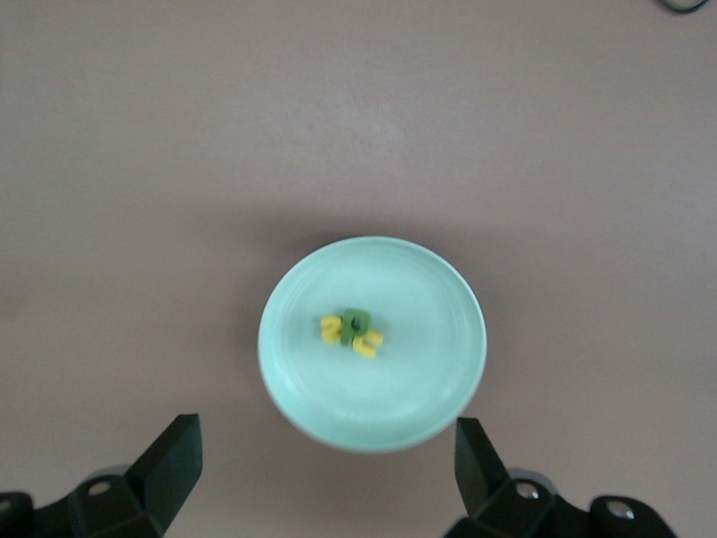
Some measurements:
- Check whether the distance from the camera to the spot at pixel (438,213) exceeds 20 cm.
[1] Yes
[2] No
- 1
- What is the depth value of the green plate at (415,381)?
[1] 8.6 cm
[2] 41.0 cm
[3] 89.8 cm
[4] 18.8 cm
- 2
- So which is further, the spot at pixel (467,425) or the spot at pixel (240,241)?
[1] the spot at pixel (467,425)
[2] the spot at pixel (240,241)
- 2
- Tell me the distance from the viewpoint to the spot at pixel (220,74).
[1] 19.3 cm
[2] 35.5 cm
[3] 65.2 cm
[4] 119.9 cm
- 2
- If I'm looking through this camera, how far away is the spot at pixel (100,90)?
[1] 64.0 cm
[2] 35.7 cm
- 2
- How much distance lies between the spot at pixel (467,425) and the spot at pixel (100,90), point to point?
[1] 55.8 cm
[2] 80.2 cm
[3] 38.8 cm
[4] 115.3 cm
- 3
